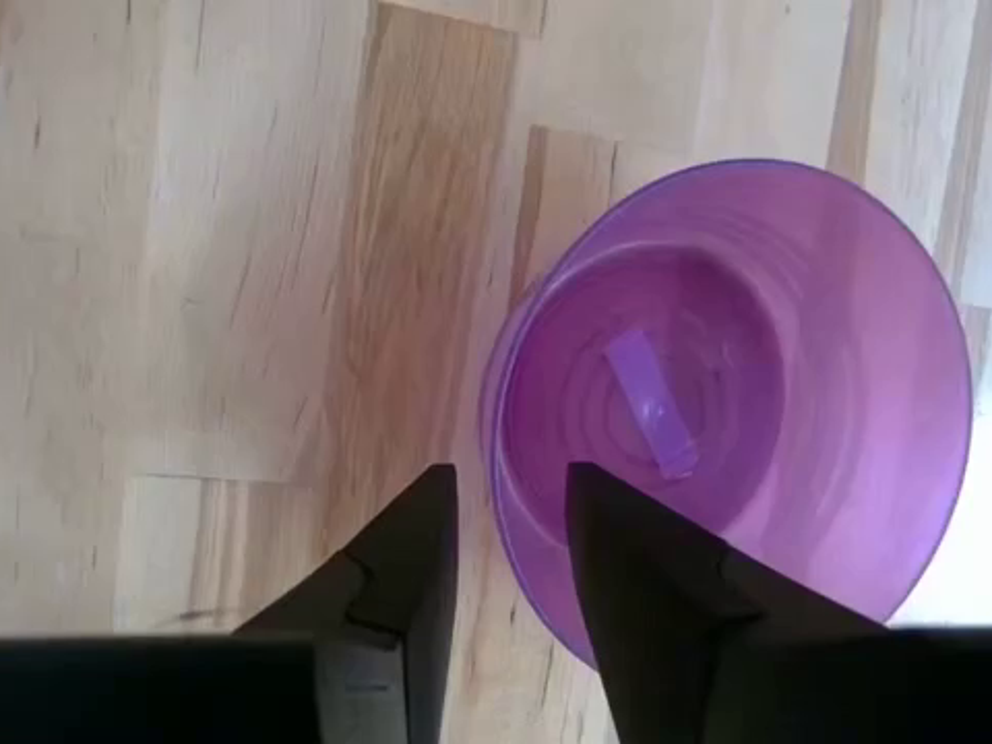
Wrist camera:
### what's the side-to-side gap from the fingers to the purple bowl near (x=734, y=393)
Right by 7.2 centimeters

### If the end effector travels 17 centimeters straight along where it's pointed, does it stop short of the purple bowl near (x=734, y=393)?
Nope

